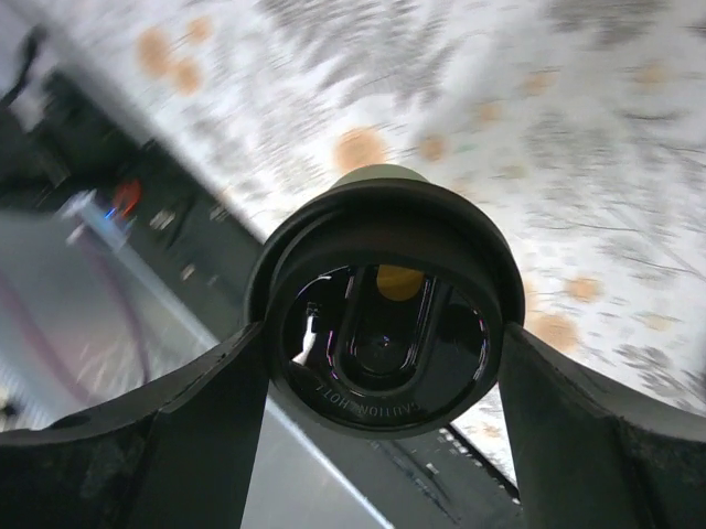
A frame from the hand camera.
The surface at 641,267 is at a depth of 28.5 cm.
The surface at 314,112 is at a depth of 36.6 cm.
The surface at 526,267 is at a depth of 31.9 cm.
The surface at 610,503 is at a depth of 6.4 cm.
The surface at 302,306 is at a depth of 14.3 cm.
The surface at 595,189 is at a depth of 28.6 cm.
